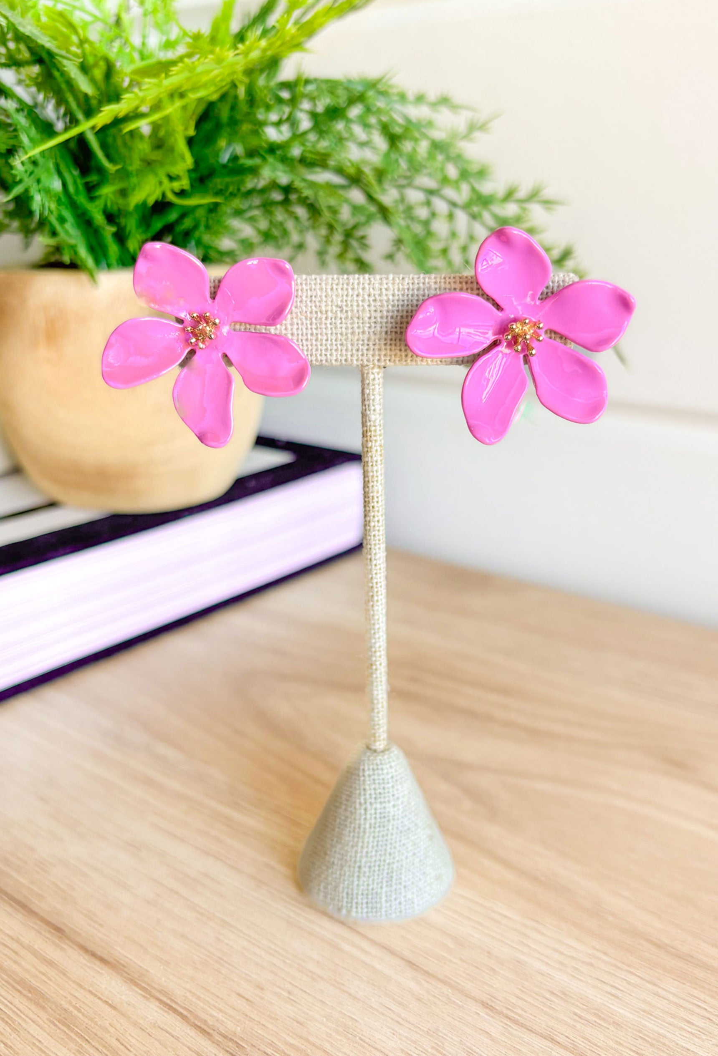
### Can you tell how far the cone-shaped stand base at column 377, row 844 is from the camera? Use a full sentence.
The distance from the camera to the cone-shaped stand base at column 377, row 844 comes out to 12 in.

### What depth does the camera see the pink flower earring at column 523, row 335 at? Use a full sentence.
The pink flower earring at column 523, row 335 appears at a camera distance of 11 in.

